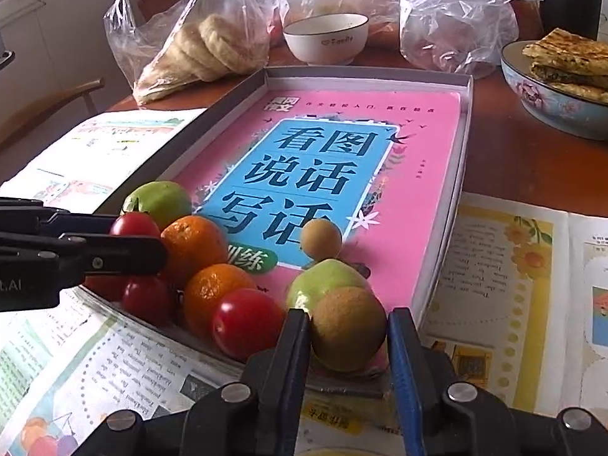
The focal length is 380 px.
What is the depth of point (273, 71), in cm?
39.2
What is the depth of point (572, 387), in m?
0.149
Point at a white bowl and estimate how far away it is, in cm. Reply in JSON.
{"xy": [332, 39], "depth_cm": 42.8}
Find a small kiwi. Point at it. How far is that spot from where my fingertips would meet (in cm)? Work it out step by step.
Where the fingertips would meet: pixel (354, 326), depth ~ 12.9 cm
Small kiwi: pixel (349, 318), depth ~ 11.3 cm
Ahead = object depth - fingertip depth = 11.3 - 12.9 = -1.6 cm
Right of the fingertips ~ -0.2 cm
Down from the fingertips ~ -0.7 cm
Distance = sqrt(ahead**2 + right**2 + down**2) = sqrt((-1.6)**2 + (-0.2)**2 + (-0.7)**2) = 1.8 cm
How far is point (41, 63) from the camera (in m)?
0.765
